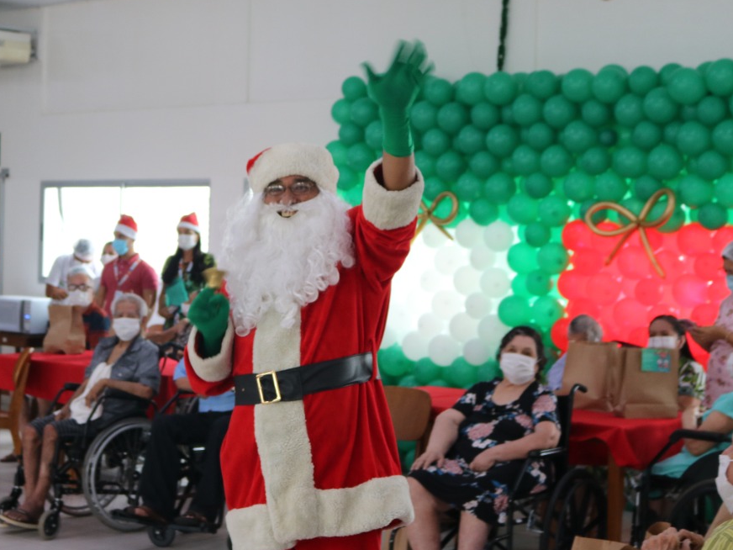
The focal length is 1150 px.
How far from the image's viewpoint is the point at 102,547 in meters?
5.25

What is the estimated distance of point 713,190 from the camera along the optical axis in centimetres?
612

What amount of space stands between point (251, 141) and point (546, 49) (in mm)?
2448

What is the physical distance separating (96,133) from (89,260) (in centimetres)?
118

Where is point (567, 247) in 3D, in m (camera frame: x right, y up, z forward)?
(1.14, 0.15, 6.58)

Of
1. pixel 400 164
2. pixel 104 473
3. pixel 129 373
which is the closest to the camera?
pixel 400 164

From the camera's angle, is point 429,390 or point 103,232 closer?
point 429,390

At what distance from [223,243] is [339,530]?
769 mm

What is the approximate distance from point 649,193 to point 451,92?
4.52 ft

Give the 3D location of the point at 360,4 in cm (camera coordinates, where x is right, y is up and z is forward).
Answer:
(-5, 186, 796)

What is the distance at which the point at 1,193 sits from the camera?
400 inches

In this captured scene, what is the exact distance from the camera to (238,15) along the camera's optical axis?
866cm

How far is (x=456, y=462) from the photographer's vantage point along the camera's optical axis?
4476 mm

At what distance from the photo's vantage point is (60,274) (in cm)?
898

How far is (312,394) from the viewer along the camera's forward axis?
103 inches

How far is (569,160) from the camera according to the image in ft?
21.3

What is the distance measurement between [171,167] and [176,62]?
2.71 ft

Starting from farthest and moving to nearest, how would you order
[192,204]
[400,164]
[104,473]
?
[192,204] → [104,473] → [400,164]

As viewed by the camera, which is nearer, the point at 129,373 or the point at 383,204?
the point at 383,204

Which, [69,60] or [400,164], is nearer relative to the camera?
[400,164]

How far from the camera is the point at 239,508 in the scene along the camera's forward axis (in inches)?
104

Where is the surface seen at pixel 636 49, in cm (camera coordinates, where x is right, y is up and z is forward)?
(156, 131, 680)

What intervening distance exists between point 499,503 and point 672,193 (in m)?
2.61
